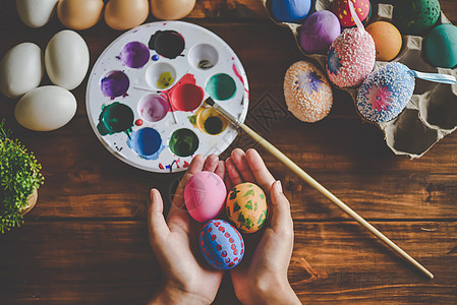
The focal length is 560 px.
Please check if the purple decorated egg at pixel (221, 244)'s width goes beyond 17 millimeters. Yes.
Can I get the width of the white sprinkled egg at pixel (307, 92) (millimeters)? My estimate is 44 millimeters.
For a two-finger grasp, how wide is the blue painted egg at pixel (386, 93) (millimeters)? Looks like 44 millimeters.
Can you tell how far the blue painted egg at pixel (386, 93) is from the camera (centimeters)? Approximately 50.8 centimeters.
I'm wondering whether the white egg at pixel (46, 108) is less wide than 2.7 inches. Yes.
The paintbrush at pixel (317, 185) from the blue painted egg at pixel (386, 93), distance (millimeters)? Around 112 millimeters, point to point.
